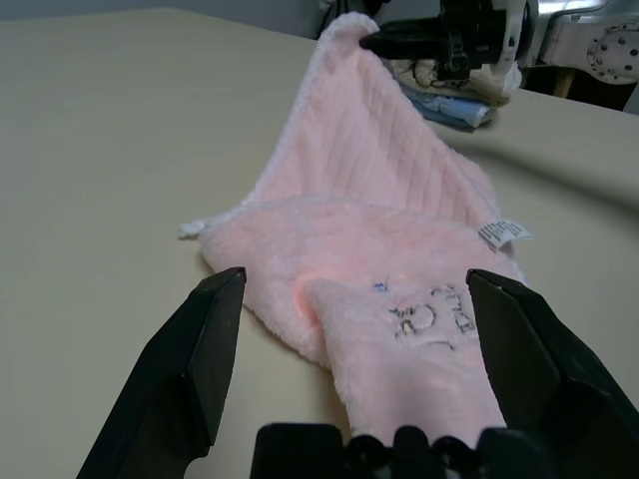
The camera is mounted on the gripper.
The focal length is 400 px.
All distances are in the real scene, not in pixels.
| the spot at pixel (190,312) / the spot at pixel (128,157) distance | 34.9 cm. |
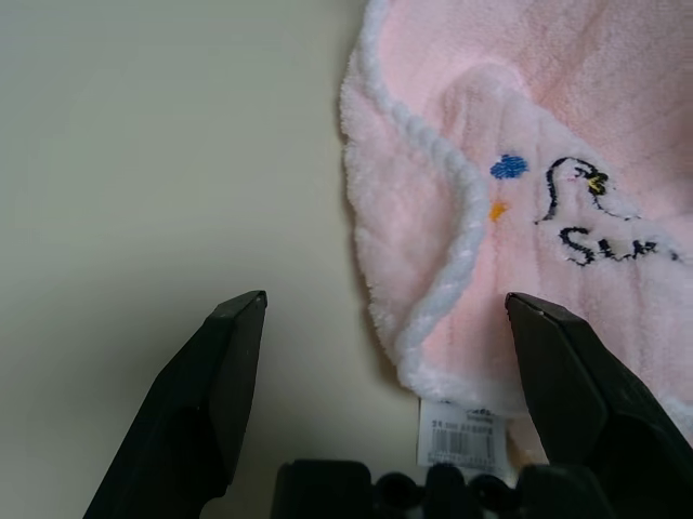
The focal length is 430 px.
| the little white tag at (465,438) / the spot at pixel (80,447) distance | 9.7 cm. |
